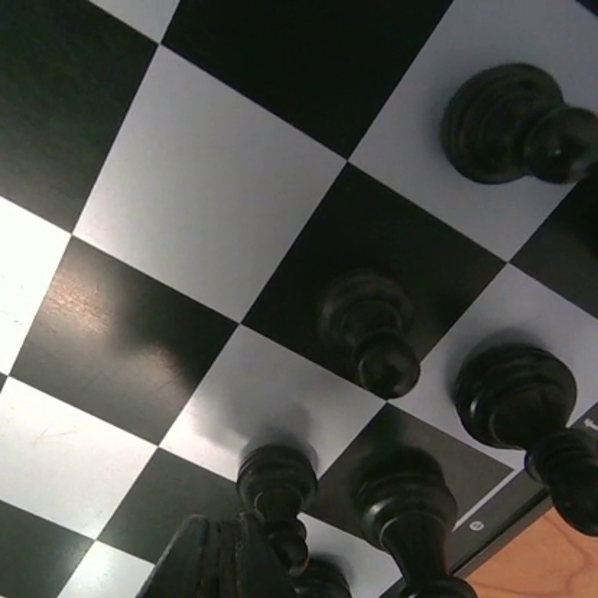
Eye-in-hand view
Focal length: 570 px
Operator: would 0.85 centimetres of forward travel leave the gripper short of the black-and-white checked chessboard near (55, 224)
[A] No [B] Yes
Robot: [B]
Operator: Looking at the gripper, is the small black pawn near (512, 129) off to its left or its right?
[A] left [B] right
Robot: [B]
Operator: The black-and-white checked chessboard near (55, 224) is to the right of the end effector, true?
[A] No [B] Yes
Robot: [A]
